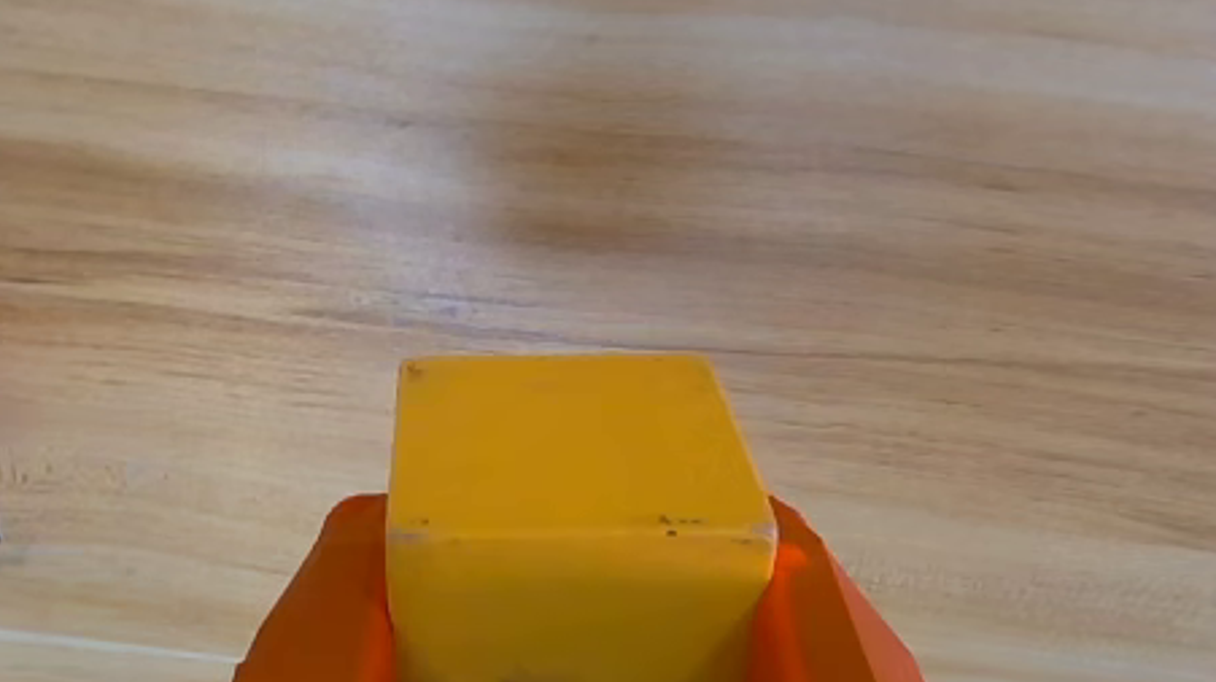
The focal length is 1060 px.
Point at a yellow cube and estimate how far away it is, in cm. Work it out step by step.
Pixel: (583, 535)
Opposite edges: (389, 570), (769, 570)
Apparent size = 769 - 389 = 380 px
Real size ≈ 4.2 cm
Depth = focal length × real size / apparent size = 1060 × 4.2 / 380 = 11.7 cm
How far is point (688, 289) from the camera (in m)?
0.218
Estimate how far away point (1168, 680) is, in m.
0.260
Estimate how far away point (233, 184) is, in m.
0.212
